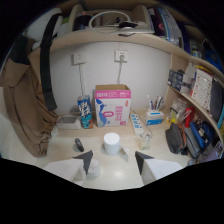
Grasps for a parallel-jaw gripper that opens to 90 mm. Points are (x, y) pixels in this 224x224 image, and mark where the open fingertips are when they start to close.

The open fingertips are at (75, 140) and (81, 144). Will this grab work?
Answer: No

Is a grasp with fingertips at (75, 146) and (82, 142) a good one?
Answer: Yes

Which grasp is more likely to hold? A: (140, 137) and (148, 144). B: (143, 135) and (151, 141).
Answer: B

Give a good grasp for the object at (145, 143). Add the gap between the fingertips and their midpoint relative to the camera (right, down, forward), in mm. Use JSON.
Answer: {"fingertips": [[142, 135], [150, 141]], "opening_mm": 60, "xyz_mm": [191, 142, 440]}

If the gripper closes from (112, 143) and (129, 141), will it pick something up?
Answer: No

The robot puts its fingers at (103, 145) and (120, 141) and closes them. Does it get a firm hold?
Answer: Yes

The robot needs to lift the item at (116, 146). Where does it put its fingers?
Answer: [[103, 141], [120, 141]]

